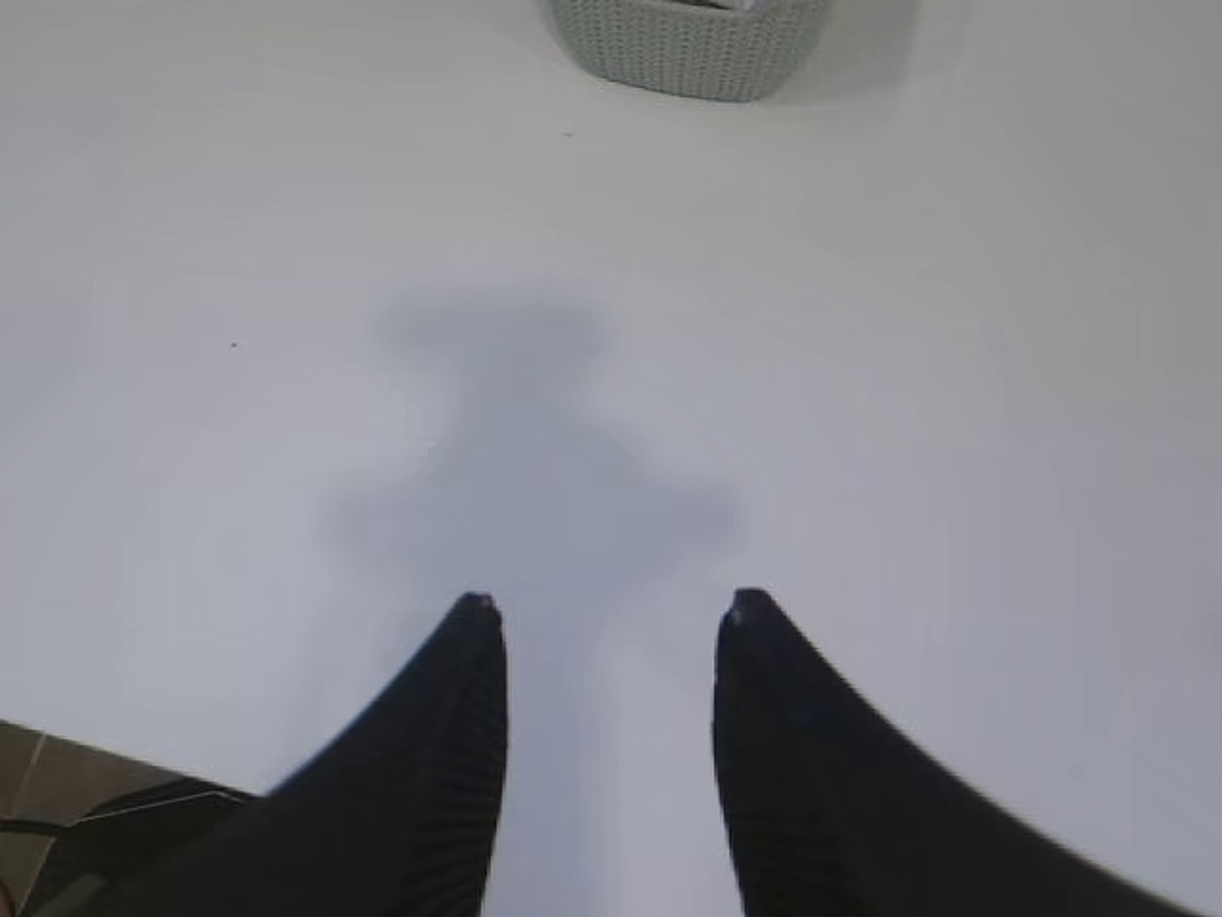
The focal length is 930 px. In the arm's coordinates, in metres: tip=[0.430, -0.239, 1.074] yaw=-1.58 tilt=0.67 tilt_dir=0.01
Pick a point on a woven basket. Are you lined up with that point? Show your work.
Woven basket: at (663, 46)
Where the gripper would land if lowered straight down: (603, 644)
Error right in the picture ≈ 0.030 m
Error up in the picture ≈ 0.276 m
Picture right, in the arm's axes = (cos(yaw), sin(yaw)) = (cos(-1.58), sin(-1.58)) = (-0.009, -1.000)
Picture up, in the arm's axes = (-sin(yaw), cos(yaw)) = (1.000, -0.009)
Move = error right × picture right + error up × picture up = 0.030 × (-0.009, -1.000) + 0.276 × (1.000, -0.009) = (0.276, -0.032) m
Goal = tip + move = (0.430, -0.239) + (0.276, -0.032) = (0.706, -0.271) m
Length of the move = √(0.276² + (-0.032)²) = 0.278 m
Lined up (within 0.02 m)? 0.278 ≥ 0.02, so no
